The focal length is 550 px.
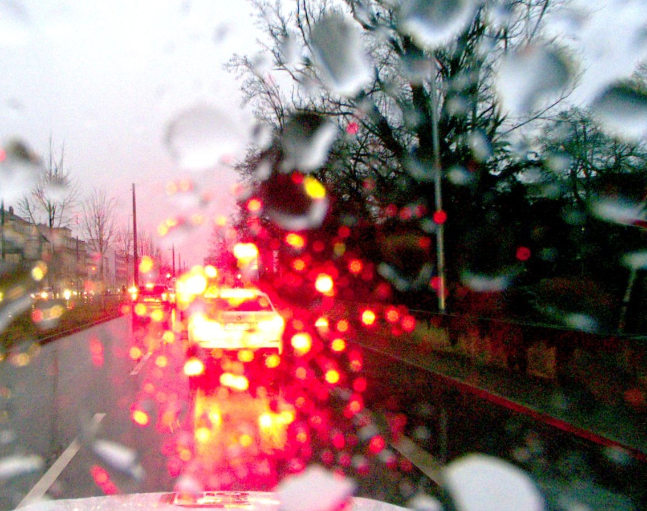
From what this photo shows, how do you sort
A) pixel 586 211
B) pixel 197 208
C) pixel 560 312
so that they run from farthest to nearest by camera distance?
pixel 197 208 → pixel 560 312 → pixel 586 211

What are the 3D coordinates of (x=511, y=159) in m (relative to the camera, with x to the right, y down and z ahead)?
(4.53, -2.39, 15.80)

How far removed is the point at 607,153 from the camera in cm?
820

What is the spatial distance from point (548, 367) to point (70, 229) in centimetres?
1726

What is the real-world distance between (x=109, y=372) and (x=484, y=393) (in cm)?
595

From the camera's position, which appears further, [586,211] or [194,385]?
[194,385]

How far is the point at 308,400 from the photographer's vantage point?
9620 millimetres

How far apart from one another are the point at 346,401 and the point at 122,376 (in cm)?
391

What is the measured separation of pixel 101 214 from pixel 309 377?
24.0 meters

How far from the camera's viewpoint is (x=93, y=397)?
7.03 m

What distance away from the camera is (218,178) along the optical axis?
2427 inches

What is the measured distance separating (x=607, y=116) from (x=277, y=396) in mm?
6171

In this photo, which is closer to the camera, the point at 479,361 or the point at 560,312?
the point at 479,361

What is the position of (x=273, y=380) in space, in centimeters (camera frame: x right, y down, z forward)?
(-94, 217, 968)

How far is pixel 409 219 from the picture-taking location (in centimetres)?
1877

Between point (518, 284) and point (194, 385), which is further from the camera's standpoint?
point (518, 284)

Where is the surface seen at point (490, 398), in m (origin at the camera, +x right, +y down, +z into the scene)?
(2.08, 1.87, 7.91)

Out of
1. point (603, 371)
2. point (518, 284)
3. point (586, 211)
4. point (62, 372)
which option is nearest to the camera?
point (603, 371)

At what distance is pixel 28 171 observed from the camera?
63.1 ft

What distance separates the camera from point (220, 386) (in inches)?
373

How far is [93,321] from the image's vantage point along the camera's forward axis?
66.0 ft

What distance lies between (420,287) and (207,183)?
4799 cm

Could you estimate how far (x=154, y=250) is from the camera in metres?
59.2
